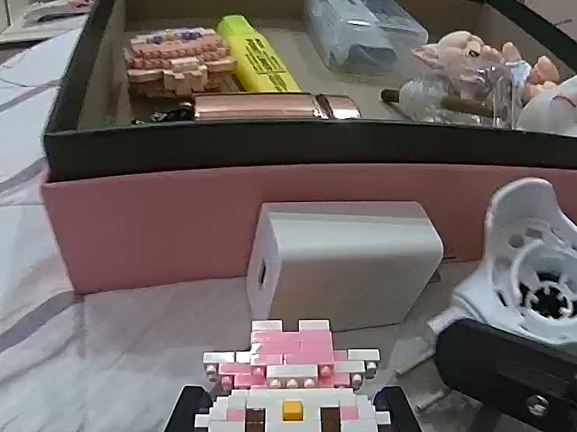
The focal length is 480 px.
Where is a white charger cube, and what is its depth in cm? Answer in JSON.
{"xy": [352, 265], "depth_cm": 12.5}
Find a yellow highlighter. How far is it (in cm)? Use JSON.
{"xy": [258, 66], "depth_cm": 21.9}
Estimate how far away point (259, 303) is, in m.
0.14
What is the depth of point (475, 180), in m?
0.14
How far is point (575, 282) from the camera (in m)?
0.12
